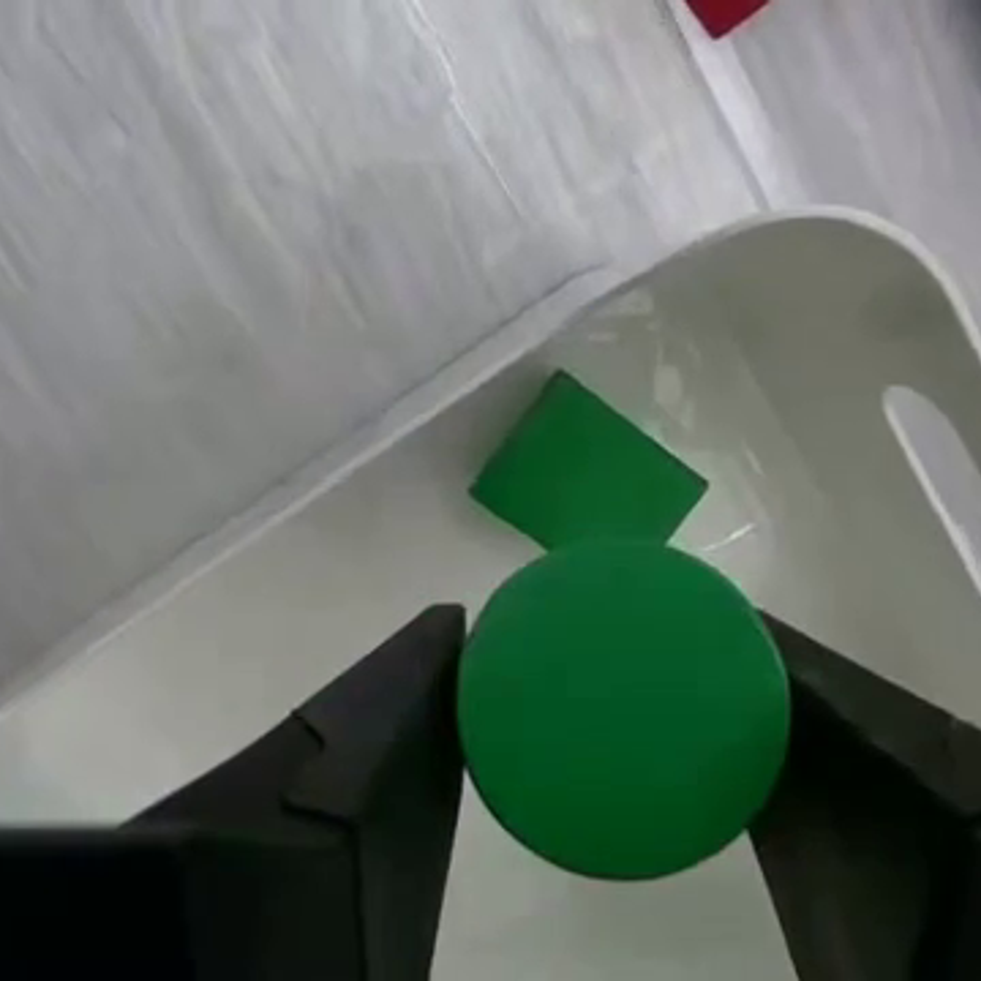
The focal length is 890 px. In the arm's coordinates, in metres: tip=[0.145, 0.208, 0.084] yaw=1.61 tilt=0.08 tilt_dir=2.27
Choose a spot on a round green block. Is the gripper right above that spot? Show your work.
Round green block: at (622, 614)
Where the gripper would land: (608, 640)
Offset right in the image ≈ -0.002 m
Offset up in the image ≈ 0.016 m
Image right, in the arm's axes = (cos(yaw), sin(yaw)) = (cos(1.61), sin(1.61)) = (-0.039, 0.999)
Image up, in the arm's axes = (-sin(yaw), cos(yaw)) = (-0.999, -0.039)
Move = offset right · image right + offset up · image up = -0.002 · (-0.039, 0.999) + 0.016 · (-0.999, -0.039) = (-0.016, -0.003) m
Target = tip + move = (0.145, 0.208) + (-0.016, -0.003) = (0.129, 0.205) m
Length of the move = √((-0.016)² + (-0.003)²) = 0.016 m
Lined up (within 0.02 m)? 0.016 < 0.02, so yes
